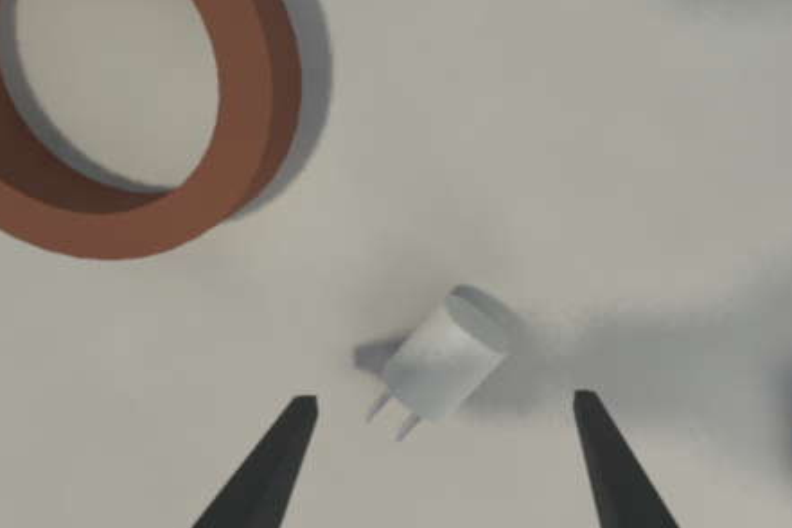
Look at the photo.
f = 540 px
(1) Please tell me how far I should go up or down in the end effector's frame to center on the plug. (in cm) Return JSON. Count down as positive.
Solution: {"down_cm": -1.0}
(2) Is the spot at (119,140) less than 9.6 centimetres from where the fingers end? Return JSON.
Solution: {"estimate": false}
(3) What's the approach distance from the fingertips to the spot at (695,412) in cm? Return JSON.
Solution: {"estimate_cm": 2.4}
